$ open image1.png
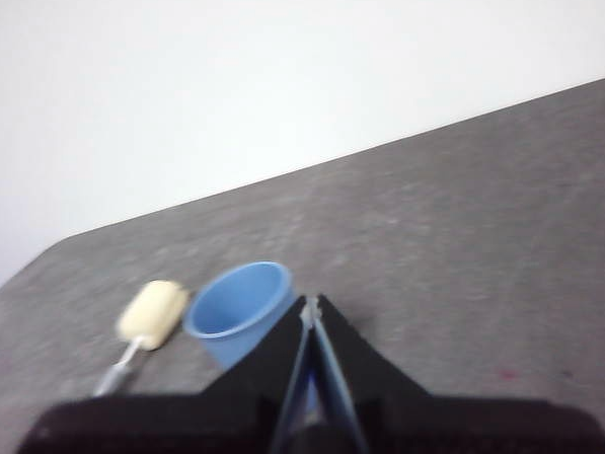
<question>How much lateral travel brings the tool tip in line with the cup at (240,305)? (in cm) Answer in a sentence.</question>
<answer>The left/right gap between the gripper fingers and the cup at (240,305) measures 5.9 cm left.</answer>
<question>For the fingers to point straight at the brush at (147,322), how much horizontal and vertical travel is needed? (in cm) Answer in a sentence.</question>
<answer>To face the brush at (147,322) head-on, the hand should translate 18.6 cm left and 22.6 cm down.</answer>
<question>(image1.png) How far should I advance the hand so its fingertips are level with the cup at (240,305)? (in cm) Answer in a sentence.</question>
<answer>Looking down the gripper's axis, the fingertips are behind the cup at (240,305) by 21.3 cm.</answer>
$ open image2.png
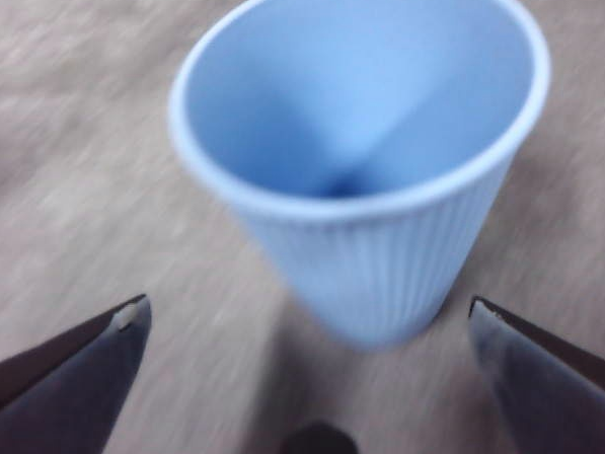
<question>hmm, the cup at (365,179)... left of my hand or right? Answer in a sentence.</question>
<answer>Relative to the end effector, the cup at (365,179) falls on the right.</answer>
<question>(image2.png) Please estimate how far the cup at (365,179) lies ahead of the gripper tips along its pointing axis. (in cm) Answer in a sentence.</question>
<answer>The cup at (365,179) lies ahead of the gripper tips, along the gripper axis, by 5.1 cm.</answer>
